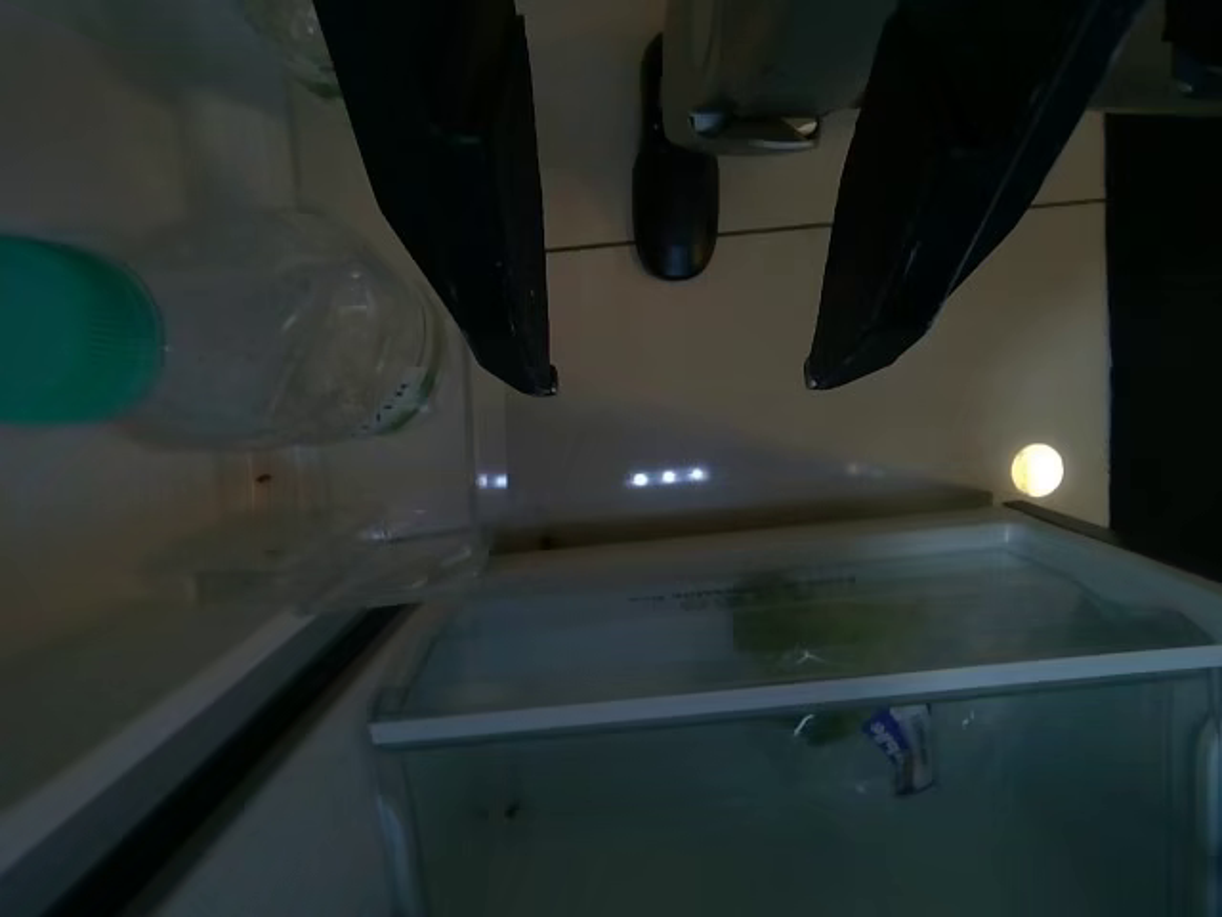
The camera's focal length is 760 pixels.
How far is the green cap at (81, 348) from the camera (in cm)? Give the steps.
Physical size ≈ 3.0 cm
Opposite edges: (81, 251), (81, 421)
Size in the image = 421 - 251 = 170 px
Distance = focal length × physical size / size in the image = 760 × 3.0 / 170 = 13.4 cm
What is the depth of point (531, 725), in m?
0.412
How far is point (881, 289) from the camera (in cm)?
8.4
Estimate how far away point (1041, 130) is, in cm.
6.6
